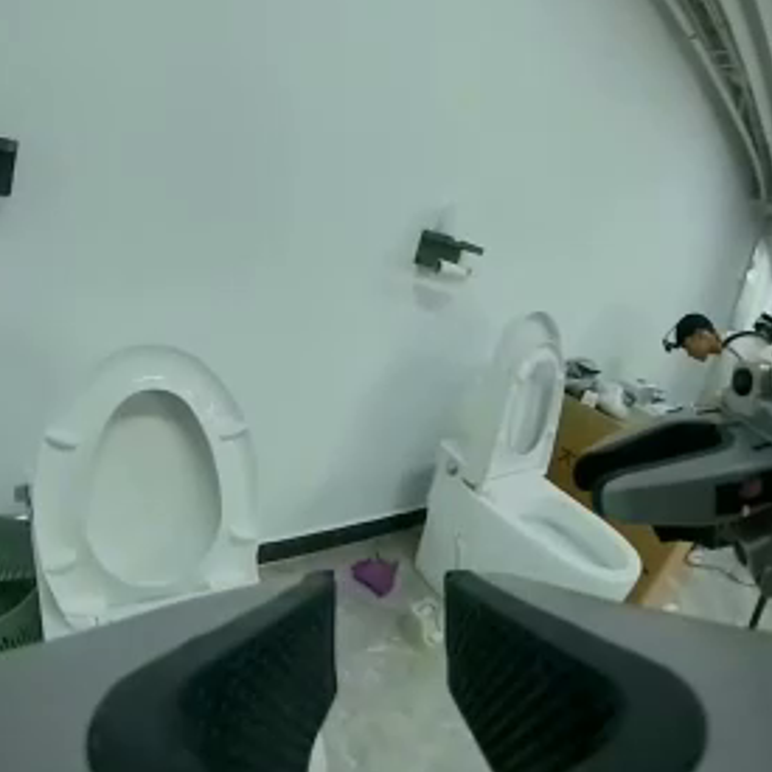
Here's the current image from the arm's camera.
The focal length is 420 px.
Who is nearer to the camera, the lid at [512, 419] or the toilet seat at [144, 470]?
the toilet seat
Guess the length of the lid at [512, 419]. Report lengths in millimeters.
527 millimeters
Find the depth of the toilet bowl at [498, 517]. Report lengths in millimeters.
1194 millimeters
